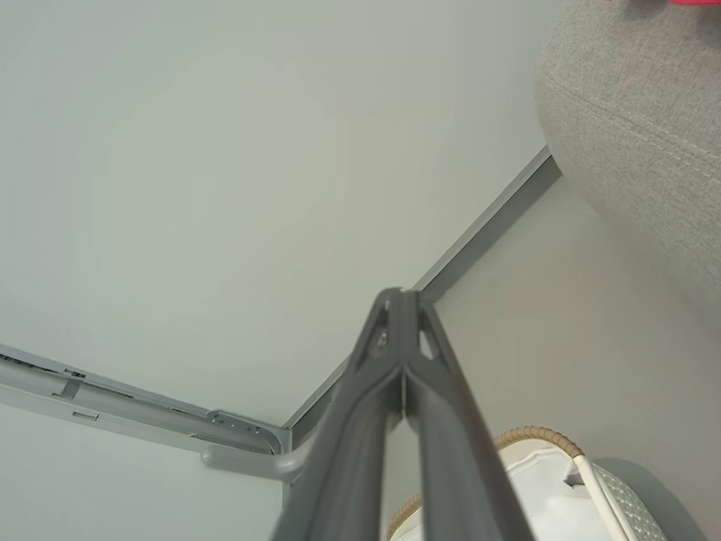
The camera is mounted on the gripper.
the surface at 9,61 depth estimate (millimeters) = 523
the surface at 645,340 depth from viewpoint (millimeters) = 493
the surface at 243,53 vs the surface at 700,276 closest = surface at 700,276
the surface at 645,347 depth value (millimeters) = 490
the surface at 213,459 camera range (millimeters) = 791
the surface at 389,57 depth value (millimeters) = 578
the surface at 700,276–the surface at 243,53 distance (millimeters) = 550
